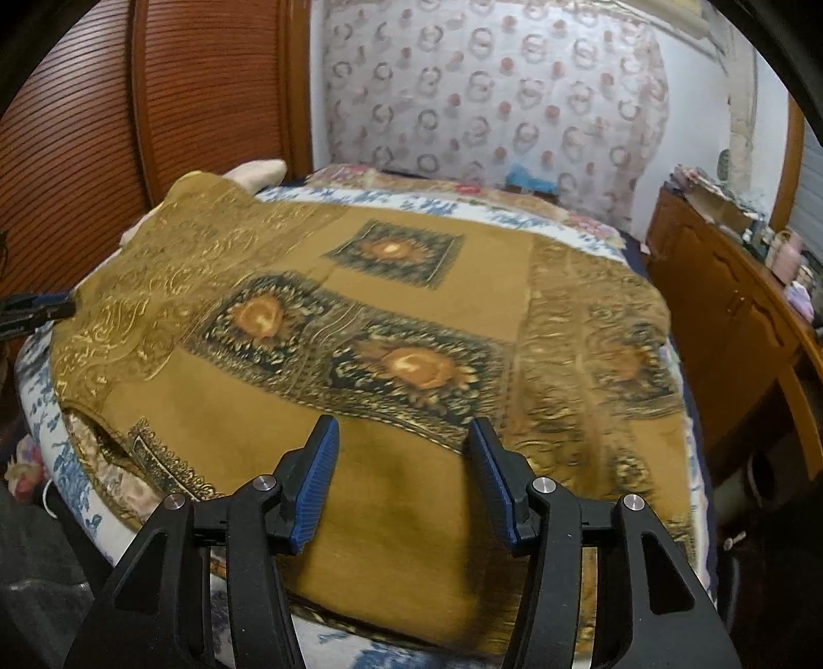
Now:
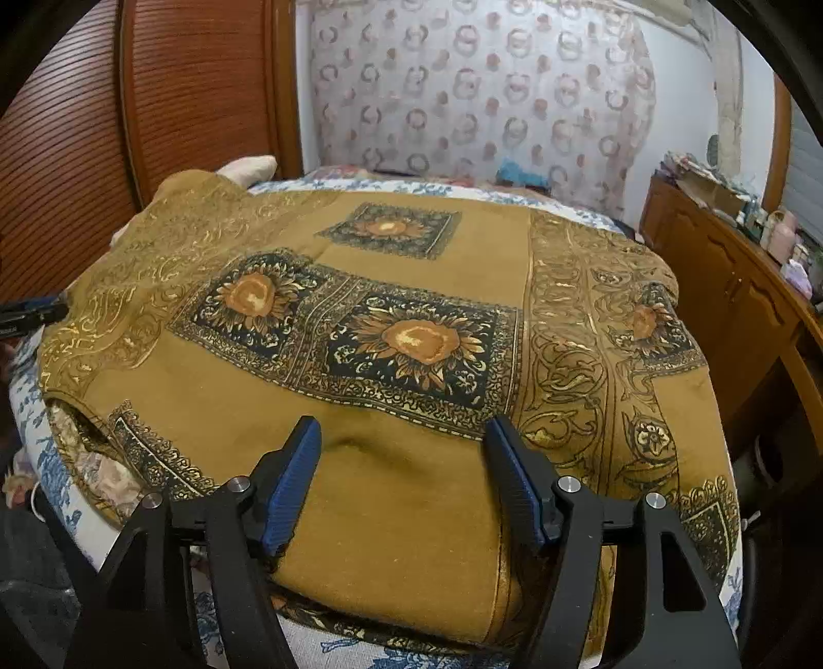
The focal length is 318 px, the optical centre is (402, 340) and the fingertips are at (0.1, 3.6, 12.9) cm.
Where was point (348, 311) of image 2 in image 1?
[352, 335]
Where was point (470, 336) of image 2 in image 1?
[465, 365]
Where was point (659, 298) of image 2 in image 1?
[647, 340]
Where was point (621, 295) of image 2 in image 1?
[611, 331]
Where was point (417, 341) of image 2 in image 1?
[415, 367]
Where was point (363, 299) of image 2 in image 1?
[366, 327]
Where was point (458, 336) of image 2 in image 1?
[453, 365]
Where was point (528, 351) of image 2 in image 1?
[517, 382]
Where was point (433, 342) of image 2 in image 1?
[429, 368]
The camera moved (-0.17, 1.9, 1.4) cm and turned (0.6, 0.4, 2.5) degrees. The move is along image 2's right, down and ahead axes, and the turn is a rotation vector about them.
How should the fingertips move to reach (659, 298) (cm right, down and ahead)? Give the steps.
In image 1: (647, 340)
Lens distortion: too large to triangulate
Depth: about 14.6 cm
Right of the camera: about 15.7 cm
Down from the camera: about -2.6 cm
Offset = (right, down, depth) - fingertips = (15.7, -2.6, 14.6) - (0.1, 3.6, 12.9) = (15.6, -6.2, 1.7) cm
If I closed now, would that point be between the fingertips? no
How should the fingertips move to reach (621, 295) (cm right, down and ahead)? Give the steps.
In image 1: (611, 331)
Lens distortion: too large to triangulate
Depth: about 17.2 cm
Right of the camera: about 14.4 cm
Down from the camera: about -2.9 cm
Offset = (right, down, depth) - fingertips = (14.4, -2.9, 17.2) - (0.1, 3.6, 12.9) = (14.3, -6.5, 4.3) cm
If I closed now, would that point be between the fingertips? no
